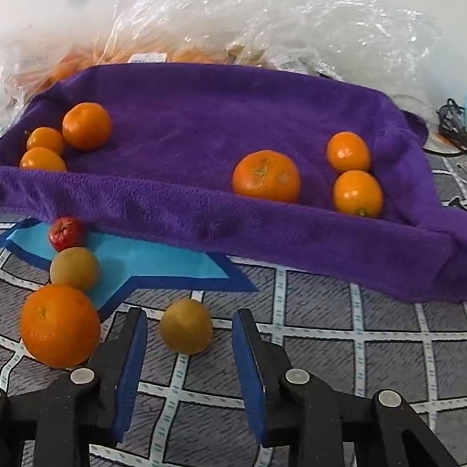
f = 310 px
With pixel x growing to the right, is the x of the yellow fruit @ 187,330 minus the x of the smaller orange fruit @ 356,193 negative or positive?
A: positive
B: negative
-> B
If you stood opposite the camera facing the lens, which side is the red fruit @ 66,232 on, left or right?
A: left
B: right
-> B
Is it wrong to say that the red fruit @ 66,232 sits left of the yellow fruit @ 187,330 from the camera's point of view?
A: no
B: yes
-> A
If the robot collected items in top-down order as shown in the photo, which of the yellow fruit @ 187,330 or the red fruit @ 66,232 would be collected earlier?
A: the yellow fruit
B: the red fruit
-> B
